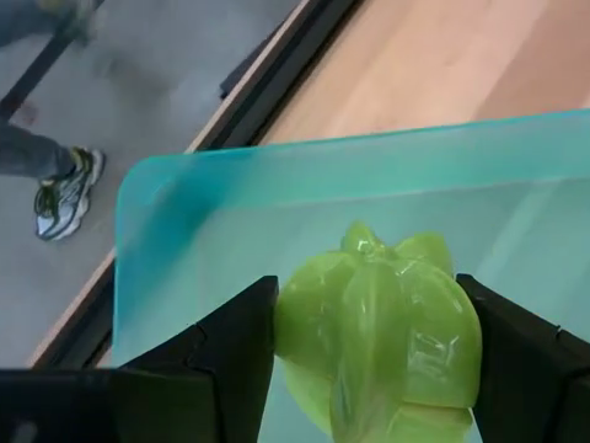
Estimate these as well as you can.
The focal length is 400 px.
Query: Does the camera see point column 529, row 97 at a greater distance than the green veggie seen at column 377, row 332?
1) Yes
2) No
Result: 1
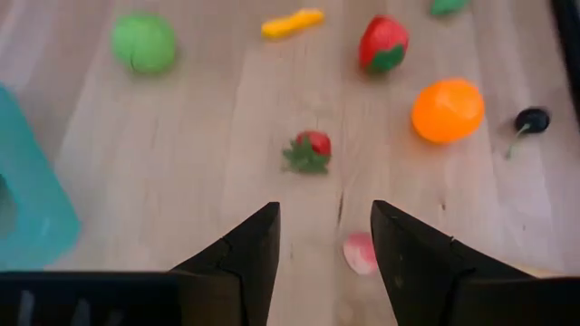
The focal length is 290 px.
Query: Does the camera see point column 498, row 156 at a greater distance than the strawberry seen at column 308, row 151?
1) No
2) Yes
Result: 2
